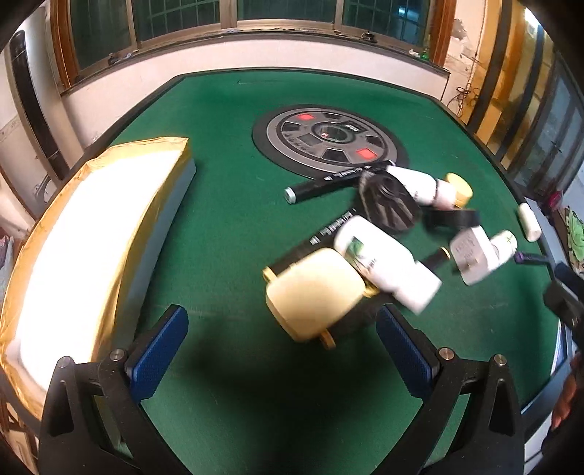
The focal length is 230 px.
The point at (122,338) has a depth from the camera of 0.10 m.
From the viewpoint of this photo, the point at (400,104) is 0.40 m away.
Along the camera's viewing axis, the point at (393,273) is 0.13 m out.
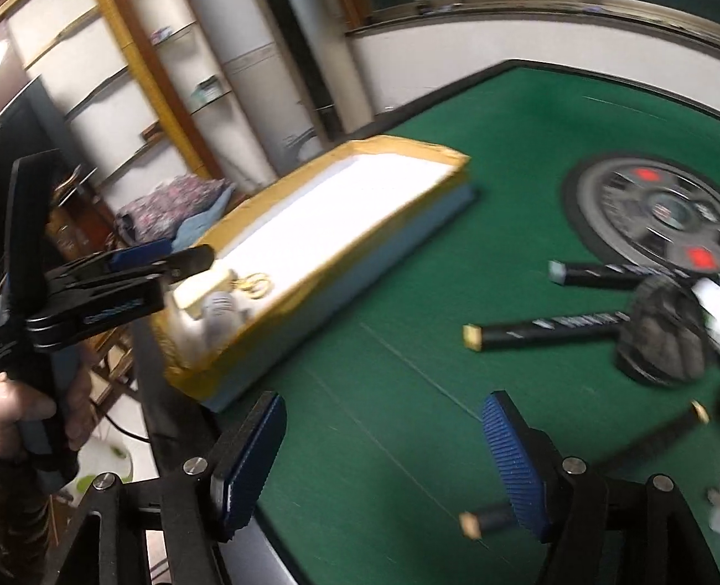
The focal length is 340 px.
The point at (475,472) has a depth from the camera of 0.14 m.
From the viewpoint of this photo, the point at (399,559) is 0.12 m away.
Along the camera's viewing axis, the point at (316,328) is 0.24 m out.
